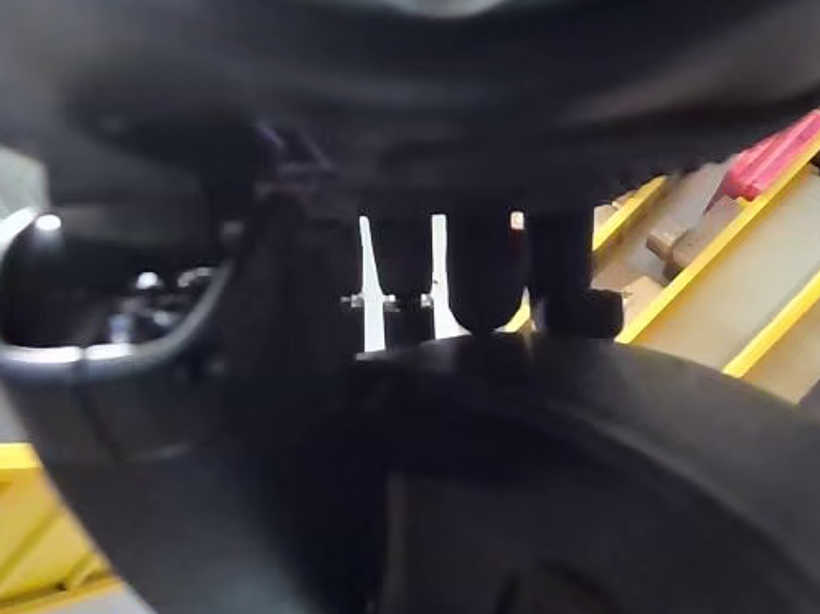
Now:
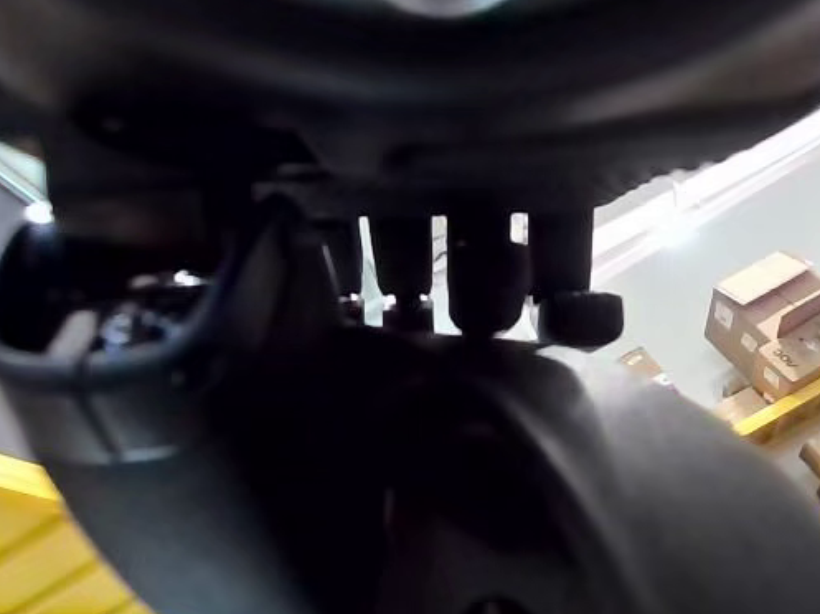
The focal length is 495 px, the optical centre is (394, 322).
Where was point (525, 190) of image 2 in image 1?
on the gripper
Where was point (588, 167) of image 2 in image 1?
on the gripper
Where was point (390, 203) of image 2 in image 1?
on the gripper
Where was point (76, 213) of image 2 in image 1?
on the gripper
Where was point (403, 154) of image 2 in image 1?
on the gripper
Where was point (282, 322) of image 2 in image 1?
on the gripper
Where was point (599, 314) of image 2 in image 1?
on the gripper
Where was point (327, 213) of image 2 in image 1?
on the gripper
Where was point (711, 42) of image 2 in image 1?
on the gripper
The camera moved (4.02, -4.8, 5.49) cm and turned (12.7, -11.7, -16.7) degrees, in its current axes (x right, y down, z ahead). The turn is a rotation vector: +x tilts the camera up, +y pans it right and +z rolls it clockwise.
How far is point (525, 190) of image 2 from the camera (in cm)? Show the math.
Same point in image 1: it moves with the camera, so can't triangulate
Estimated depth: about 6.9 cm
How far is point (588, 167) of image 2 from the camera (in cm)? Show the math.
Same point in image 1: it moves with the camera, so can't triangulate
Estimated depth: about 6.2 cm
